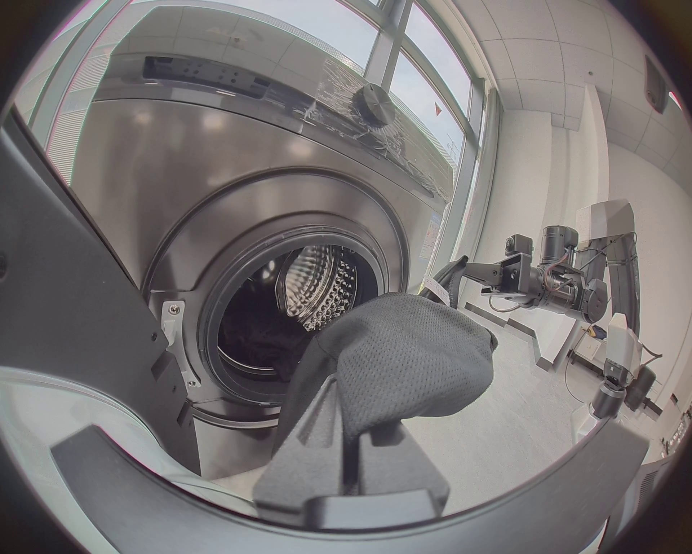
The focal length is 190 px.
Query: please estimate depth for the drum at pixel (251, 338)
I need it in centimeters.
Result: 41.3 centimeters.
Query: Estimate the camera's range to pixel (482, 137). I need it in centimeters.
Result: 154.8 centimeters.
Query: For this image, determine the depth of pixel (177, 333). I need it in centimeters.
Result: 15.3 centimeters.
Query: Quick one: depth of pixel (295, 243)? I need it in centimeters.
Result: 20.8 centimeters.
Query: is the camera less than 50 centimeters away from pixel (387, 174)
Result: Yes.
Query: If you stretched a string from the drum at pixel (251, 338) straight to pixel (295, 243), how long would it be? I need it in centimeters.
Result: 32.7 centimeters.
